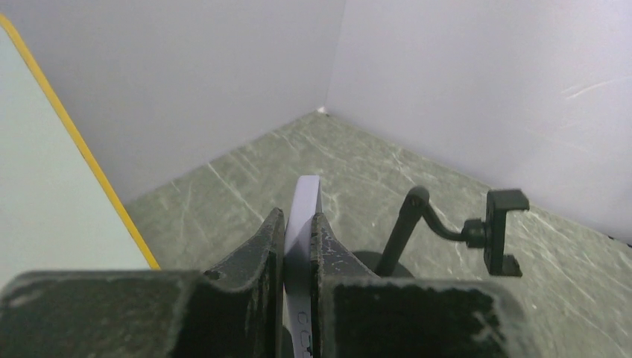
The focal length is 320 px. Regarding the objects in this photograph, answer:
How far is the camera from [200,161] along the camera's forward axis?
50.6cm

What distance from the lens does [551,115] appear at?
1.844 ft

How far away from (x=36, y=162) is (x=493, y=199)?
335mm

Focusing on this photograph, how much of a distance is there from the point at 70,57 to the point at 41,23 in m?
0.034

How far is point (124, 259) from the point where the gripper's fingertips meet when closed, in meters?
0.182

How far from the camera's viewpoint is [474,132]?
64.3 centimetres

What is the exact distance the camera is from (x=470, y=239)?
27.0 cm

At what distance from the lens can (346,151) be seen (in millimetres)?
625

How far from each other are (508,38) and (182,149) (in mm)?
569

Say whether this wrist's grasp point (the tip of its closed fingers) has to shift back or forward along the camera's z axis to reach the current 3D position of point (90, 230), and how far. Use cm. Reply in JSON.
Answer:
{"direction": "forward", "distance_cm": 8.6}

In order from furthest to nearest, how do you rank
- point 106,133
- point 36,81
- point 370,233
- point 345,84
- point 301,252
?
point 345,84, point 370,233, point 106,133, point 36,81, point 301,252

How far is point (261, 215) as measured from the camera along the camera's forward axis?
1.446 feet

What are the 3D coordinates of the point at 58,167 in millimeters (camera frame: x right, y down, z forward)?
(-182, -10, 226)

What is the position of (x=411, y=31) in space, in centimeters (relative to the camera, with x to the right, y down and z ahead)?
(18.8, -29.2, 62.6)

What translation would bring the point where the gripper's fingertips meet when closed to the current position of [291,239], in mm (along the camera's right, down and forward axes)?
(-3, 4, -30)

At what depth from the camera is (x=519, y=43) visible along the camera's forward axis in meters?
0.544

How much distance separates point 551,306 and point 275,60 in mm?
543

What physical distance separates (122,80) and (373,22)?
50.0cm

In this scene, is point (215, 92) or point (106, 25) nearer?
point (106, 25)

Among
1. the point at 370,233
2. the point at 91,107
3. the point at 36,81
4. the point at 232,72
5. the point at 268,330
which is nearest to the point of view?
the point at 268,330

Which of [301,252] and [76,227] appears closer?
[301,252]

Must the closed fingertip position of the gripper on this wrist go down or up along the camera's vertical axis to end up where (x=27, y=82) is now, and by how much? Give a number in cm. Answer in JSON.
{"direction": "up", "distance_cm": 8.5}

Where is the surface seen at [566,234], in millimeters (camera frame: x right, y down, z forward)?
(420, 89, 532)

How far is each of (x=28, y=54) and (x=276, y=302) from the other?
255 mm

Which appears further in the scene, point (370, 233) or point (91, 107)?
point (370, 233)

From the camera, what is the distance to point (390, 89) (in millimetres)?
698

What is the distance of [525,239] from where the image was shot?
50.2cm
